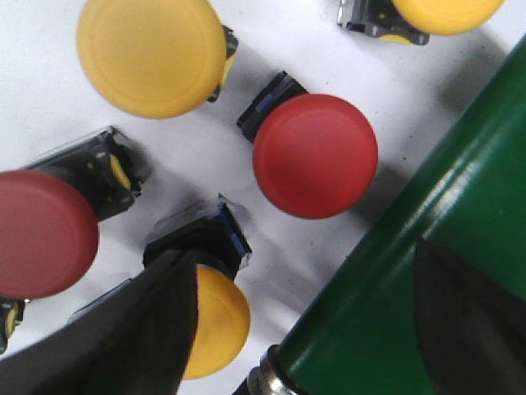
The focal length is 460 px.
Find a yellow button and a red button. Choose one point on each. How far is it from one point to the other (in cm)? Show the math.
Yellow button: pixel (150, 43), depth ≈ 12.3 cm
Red button: pixel (315, 156), depth ≈ 13.7 cm
Gap across the image ≈ 5.3 cm
Depth gap = 13.7 - 12.3 = 1.4 cm
Distance = sqrt(gap across the image^2 + depth gap^2) = sqrt(5.3^2 + 1.4^2) = 5.5 cm
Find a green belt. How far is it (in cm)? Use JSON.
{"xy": [484, 204], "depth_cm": 15.7}
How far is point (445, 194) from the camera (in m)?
0.16
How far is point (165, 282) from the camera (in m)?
0.10
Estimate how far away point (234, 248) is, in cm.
18.6
